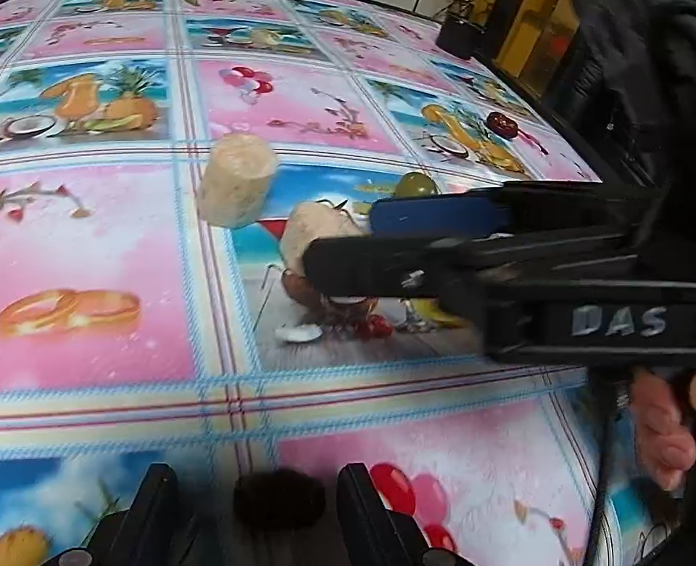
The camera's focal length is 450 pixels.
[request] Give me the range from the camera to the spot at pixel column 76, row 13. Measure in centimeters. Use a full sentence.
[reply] Looking through the camera, the spot at pixel column 76, row 13 is about 36.4 cm away.
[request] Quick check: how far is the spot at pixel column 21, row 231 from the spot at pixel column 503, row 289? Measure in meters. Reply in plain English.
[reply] Straight-line distance, the spot at pixel column 21, row 231 to the spot at pixel column 503, row 289: 0.184 m.
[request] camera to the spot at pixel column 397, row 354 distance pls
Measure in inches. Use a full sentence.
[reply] The spot at pixel column 397, row 354 has a depth from the camera of 6.9 in.
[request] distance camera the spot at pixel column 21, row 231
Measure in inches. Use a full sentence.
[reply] Looking through the camera, the spot at pixel column 21, row 231 is about 6.1 in away.
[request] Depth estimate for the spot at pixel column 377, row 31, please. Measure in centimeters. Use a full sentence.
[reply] The depth of the spot at pixel column 377, row 31 is 54.3 cm.
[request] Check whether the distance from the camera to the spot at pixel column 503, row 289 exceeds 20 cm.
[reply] No
